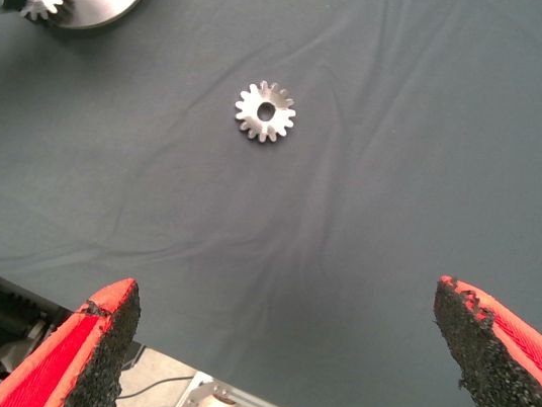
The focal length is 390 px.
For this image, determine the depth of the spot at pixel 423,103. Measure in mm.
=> I'd say 372 mm.
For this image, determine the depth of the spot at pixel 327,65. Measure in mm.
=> I'd say 352 mm.
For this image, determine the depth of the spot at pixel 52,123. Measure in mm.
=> I'd say 322 mm.
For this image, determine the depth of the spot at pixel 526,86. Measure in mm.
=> I'd say 387 mm.
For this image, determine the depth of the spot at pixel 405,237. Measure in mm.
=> I'd say 393 mm.
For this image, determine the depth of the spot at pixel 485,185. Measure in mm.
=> I'd say 397 mm.
